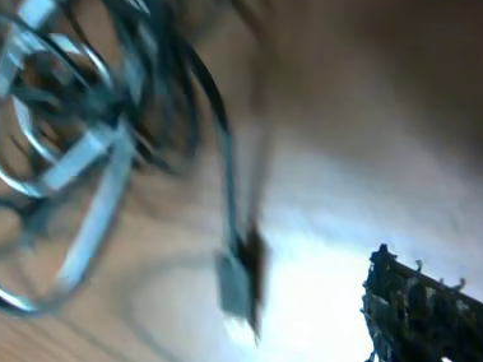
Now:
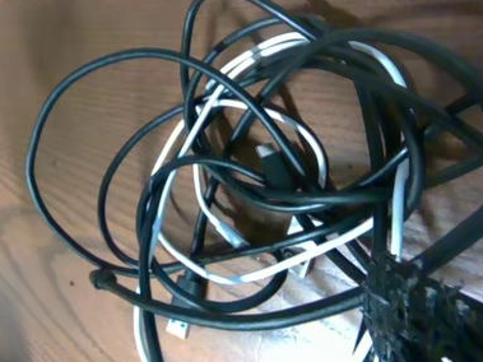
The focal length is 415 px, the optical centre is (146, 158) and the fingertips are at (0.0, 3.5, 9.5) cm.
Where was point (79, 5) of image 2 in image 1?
out of view
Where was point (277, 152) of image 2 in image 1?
[71, 78]
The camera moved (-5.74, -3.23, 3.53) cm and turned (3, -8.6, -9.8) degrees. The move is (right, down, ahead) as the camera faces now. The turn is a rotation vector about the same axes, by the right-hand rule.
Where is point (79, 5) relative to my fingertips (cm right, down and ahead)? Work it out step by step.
Same point in image 1: out of view, so can't triangulate
Depth by eye ~ 31.0 cm
Right of the camera = (x - centre x) * depth / focal length = (79 - 146) * 31.0 / 415 = -5.0 cm
Down from the camera = (y - centre y) * depth / focal length = (5 - 158) * 31.0 / 415 = -11.4 cm
Offset = (right, down, depth) - fingertips = (-5.0, -11.4, 31.0) - (0.0, 3.5, 9.5) = (-5.0, -14.9, 21.5) cm
Would closing now pinch that exact spot? no
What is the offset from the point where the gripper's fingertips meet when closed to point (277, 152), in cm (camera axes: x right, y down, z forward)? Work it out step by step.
Same point in image 1: (71, 78)
Lens distortion: small
Corrected for the turn = (71, 78) rotated by (-3, 8.6, 9.8) degrees = (147, 95)
Parallax in x = 147 - 277 = -130 px
Pixels from centre = 147 - 146 = 1 px
Depth = (focal length * move right - pixels from centre * move ahead) / parallax = (415 * (-5.74) - 1 * 3.53) / (-130) = (-2382.1 - 3.53) / (-130) = -2385.63 / (-130) = 18.4 cm
Right of the camera = (x - centre x) * depth / focal length = (277 - 146) * 18.4 / 415 = 5.8 cm
Down from the camera = (y - centre y) * depth / focal length = (152 - 158) * 18.4 / 415 = -0.3 cm
Offset = (right, down, depth) - fingertips = (5.8, -0.3, 18.4) - (0.0, 3.5, 9.5) = (5.8, -3.8, 8.9) cm
Would closing now pinch that exact spot? no
